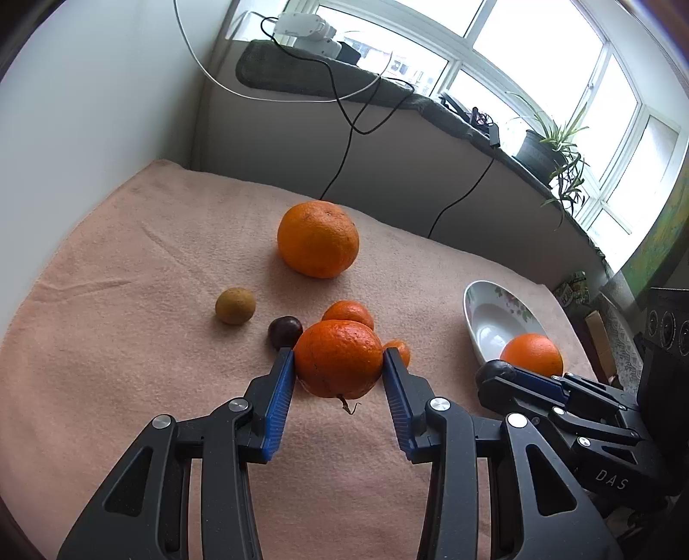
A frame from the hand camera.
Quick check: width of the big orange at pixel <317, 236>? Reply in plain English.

To fit around the big orange at pixel <317, 236>, the fingers should spread 68 mm.

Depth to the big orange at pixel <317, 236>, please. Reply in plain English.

Along the camera's viewing axis, the big orange at pixel <317, 236> is 201 mm out.

